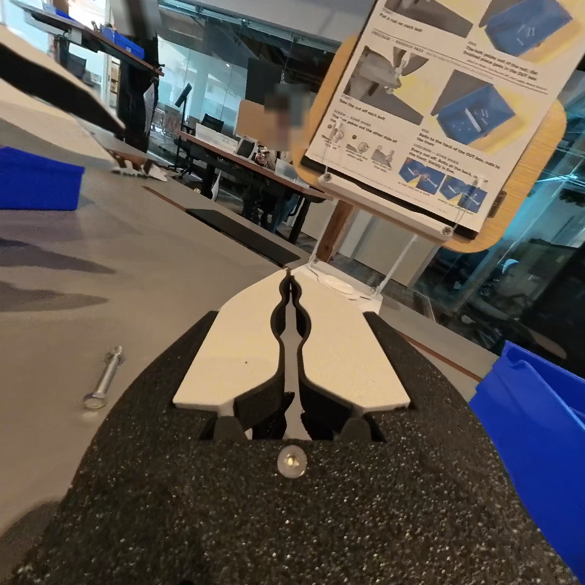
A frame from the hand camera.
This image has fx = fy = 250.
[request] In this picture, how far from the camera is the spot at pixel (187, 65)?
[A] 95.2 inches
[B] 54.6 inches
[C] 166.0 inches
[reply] C
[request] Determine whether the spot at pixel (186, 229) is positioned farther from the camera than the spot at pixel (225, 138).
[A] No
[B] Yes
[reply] A
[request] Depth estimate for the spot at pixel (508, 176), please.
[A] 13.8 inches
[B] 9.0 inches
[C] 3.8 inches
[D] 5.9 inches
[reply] A
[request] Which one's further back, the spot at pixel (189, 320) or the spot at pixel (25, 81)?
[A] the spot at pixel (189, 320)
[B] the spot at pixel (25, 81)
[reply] A
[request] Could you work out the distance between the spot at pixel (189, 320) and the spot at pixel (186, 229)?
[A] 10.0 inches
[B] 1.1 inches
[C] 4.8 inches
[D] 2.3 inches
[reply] A
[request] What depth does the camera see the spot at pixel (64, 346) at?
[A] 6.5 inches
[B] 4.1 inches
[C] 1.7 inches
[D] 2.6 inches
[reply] A
